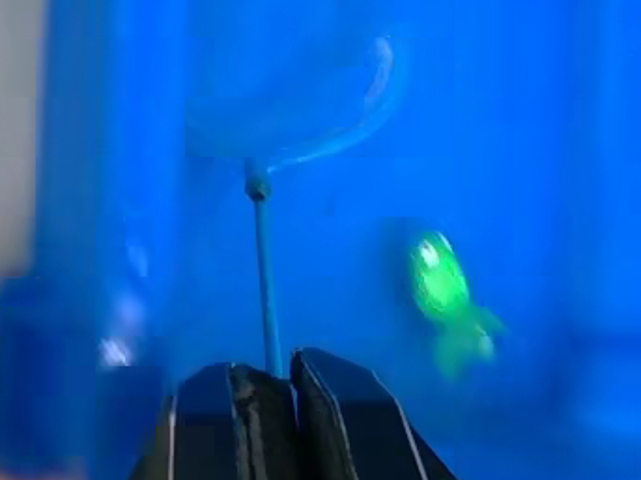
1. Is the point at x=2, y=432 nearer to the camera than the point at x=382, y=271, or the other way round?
point at x=2, y=432
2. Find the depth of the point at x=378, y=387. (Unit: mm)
78
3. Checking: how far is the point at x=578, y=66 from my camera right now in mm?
250
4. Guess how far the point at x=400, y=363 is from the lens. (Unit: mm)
195
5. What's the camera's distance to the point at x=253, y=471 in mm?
68
